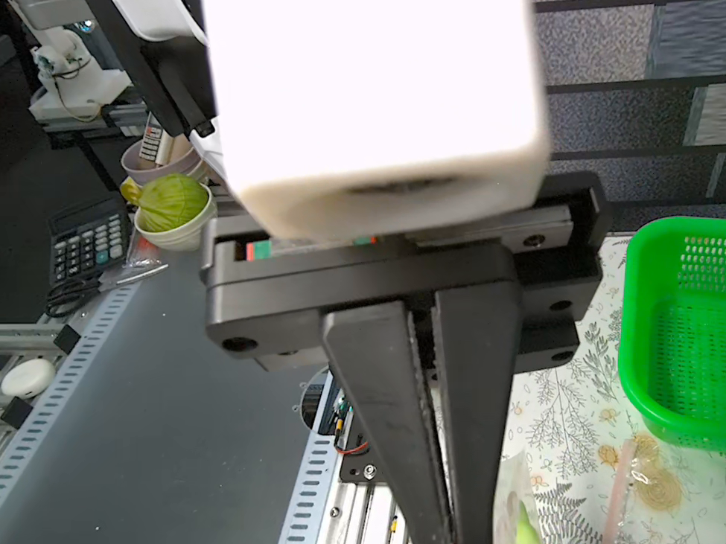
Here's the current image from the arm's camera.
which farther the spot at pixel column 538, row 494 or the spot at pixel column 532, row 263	the spot at pixel column 538, row 494
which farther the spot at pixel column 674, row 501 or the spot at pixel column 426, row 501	the spot at pixel column 674, row 501
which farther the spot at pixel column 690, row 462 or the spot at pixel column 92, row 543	the spot at pixel column 92, row 543
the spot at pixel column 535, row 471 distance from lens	48.1 cm
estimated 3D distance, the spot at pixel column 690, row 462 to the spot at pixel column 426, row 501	47.9 cm
